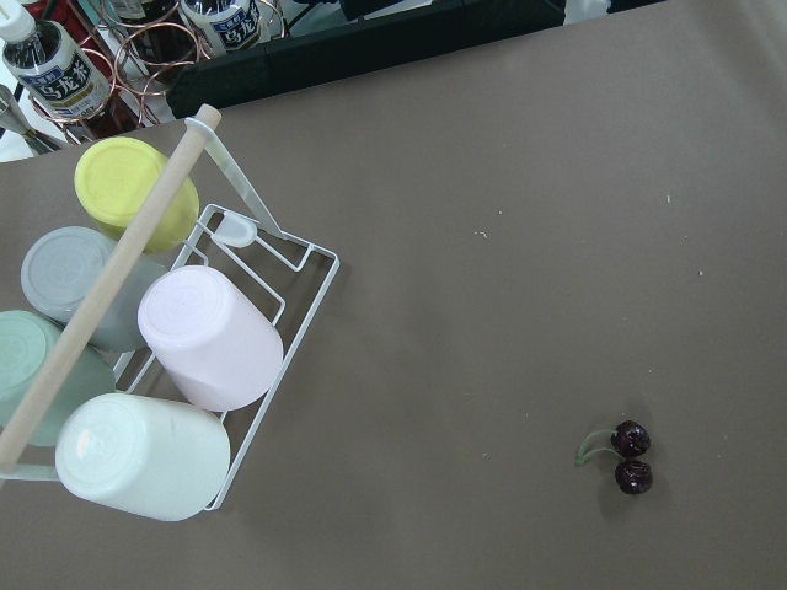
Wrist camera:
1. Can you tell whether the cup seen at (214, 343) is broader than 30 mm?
Yes
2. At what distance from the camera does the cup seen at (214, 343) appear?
About 324 mm.
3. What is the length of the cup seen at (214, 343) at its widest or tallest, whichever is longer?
99 mm or so.
